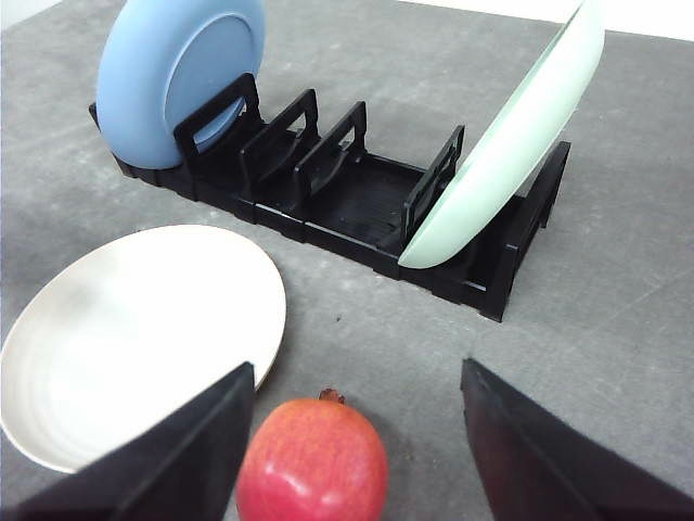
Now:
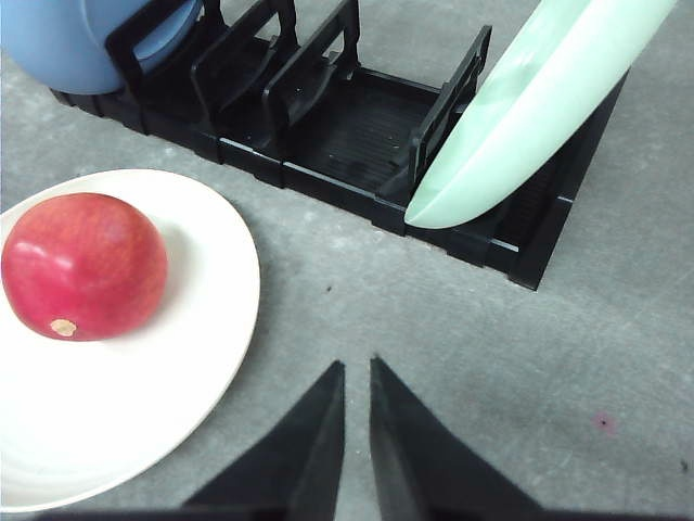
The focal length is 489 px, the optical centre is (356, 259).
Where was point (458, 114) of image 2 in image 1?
[441, 189]
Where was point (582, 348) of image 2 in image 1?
[536, 366]
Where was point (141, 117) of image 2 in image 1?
[193, 187]
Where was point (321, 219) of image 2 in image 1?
[333, 267]
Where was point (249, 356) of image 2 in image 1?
[274, 369]
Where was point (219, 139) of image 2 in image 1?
[255, 204]
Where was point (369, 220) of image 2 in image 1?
[371, 268]
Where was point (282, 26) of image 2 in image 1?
[307, 122]
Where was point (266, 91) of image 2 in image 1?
[296, 169]
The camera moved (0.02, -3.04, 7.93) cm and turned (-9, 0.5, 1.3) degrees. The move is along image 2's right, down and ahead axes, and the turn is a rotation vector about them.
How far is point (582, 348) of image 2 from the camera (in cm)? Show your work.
In image 1: (536, 366)
Lens distortion: small
Without the rotation = (536, 366) rotated by (9, -0.5, -1.3) degrees = (529, 283)
Parallax in y = 283 − 348 = -65 px
Pixels from centre = 283 − 259 = 24 px
Depth = (focal length × move down − pixels from centre × move ahead) / parallax = (489 × (-3.04) − 24 × 7.93) / (-65) = (-1486.56 − 190.32) / (-65) = -1676.88 / (-65) = 25.8 cm
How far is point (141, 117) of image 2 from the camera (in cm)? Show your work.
In image 1: (193, 187)
Lens distortion: small
Without the rotation = (193, 187) rotated by (9, -0.5, -1.3) degrees = (180, 110)
Parallax in x = 180 − 141 = 39 px
Pixels from centre = 180 − 356 = -176 px
Depth = (focal length × move right − pixels from centre × move ahead) / parallax = (489 × 0.02 − (-176) × 7.93) / 39 = (9.78 − (-1395.68)) / 39 = 1405.46 / 39 = 36.0 cm
